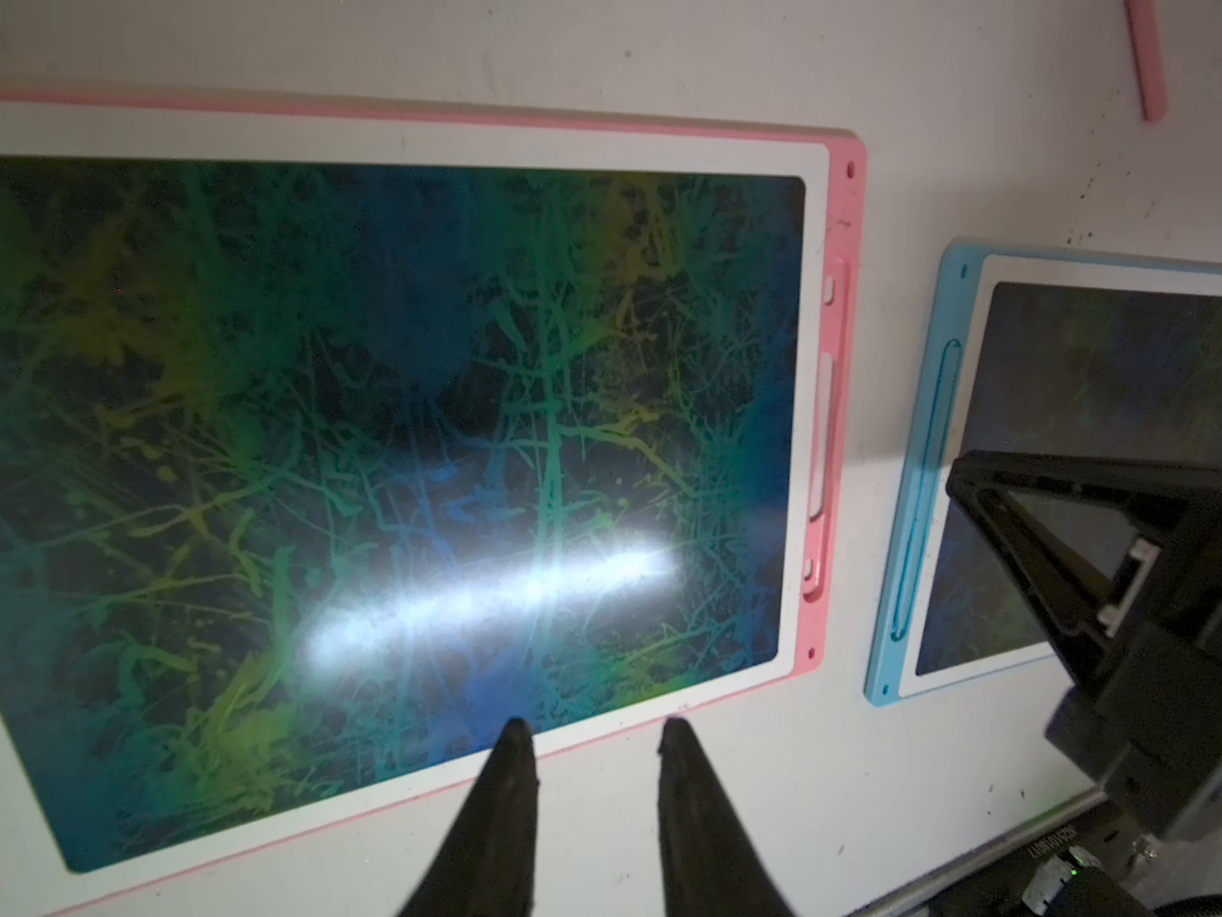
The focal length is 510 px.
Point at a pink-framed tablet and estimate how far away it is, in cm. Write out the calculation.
Location: (360, 409)
Edge pixels: (345, 819), (368, 105)
Apparent size = √((368 - 345)² + (819 - 105)²) = 714 px
True size ≈ 19.4 cm
Depth = focal length × true size / apparent size = 510 × 19.4 / 714 = 13.9 cm
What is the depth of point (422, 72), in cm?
12.5
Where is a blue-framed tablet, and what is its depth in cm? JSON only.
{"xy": [1083, 354], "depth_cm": 22.9}
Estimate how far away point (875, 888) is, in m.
0.28
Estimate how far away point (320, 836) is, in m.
0.17
